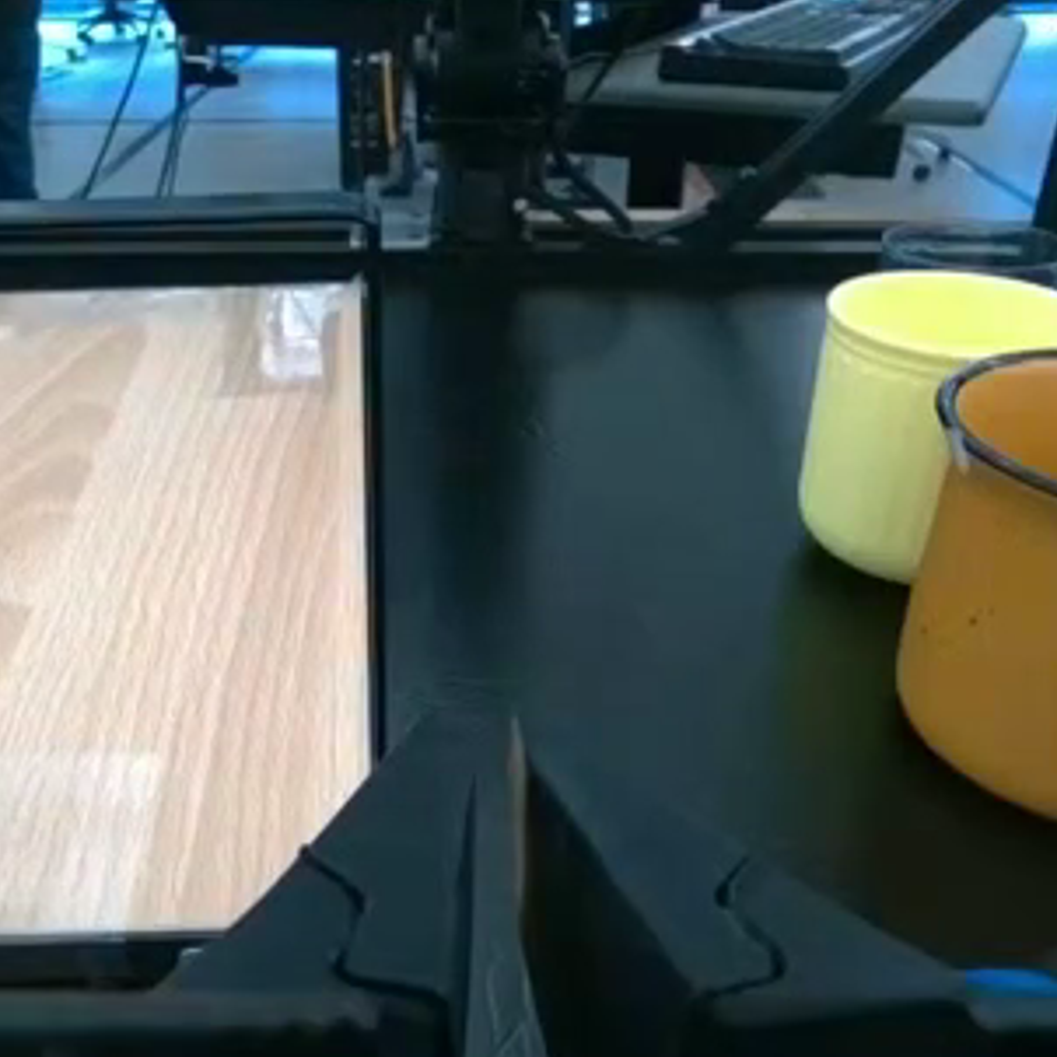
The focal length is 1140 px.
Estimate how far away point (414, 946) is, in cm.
6.3
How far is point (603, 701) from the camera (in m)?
0.351
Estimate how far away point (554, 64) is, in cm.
66.4
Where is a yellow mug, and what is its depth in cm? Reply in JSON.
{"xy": [918, 320], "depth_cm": 39.2}
